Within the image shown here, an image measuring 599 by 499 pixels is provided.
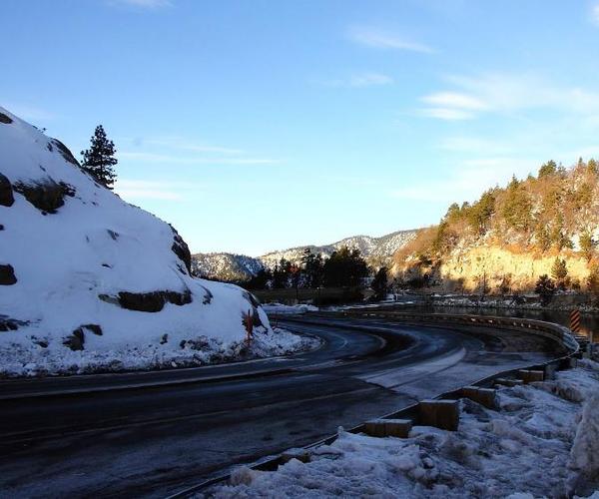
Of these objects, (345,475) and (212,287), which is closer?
(345,475)

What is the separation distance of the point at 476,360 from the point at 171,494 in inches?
621

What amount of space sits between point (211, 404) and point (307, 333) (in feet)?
83.3

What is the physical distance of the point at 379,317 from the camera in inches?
2079

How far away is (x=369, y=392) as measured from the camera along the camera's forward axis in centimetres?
1148

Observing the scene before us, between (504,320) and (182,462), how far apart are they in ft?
121

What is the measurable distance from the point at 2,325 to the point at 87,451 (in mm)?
12112

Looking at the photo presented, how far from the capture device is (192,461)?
6062 millimetres

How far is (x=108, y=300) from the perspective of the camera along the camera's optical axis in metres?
20.5

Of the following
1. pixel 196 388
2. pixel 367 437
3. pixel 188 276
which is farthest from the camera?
pixel 188 276

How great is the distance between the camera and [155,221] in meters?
30.0

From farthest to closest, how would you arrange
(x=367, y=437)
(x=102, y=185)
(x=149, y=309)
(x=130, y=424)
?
(x=102, y=185) > (x=149, y=309) > (x=130, y=424) > (x=367, y=437)

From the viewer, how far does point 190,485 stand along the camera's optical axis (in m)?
5.23

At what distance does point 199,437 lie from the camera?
7164mm

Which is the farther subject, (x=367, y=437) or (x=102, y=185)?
(x=102, y=185)

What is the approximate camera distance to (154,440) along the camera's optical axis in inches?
272

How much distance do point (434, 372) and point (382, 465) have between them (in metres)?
10.6

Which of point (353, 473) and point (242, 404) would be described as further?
point (242, 404)

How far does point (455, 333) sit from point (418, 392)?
21722 mm

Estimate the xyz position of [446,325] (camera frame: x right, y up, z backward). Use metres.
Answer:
(10.43, -5.41, -39.38)

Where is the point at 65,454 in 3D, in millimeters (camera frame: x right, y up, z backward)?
(-2584, -2264, -6133)

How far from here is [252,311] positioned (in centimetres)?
2716

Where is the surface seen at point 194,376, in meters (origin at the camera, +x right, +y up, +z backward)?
(-2.65, -3.20, -13.98)
